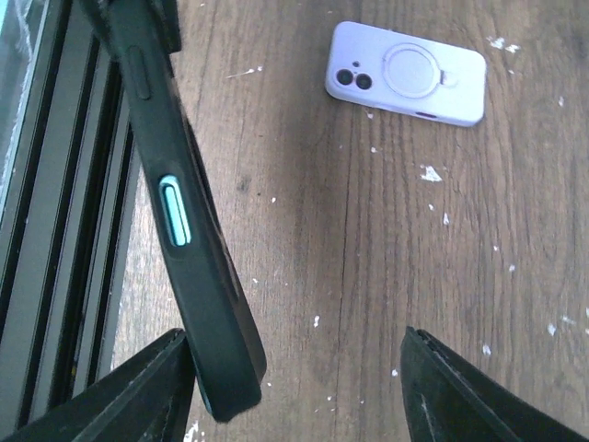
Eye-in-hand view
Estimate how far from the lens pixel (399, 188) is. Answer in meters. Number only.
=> 0.32
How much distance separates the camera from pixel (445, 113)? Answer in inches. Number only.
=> 13
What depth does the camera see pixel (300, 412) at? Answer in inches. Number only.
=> 11
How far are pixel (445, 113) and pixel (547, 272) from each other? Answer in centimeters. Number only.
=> 17
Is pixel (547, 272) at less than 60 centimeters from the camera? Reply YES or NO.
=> YES
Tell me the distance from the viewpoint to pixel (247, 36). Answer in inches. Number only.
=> 13
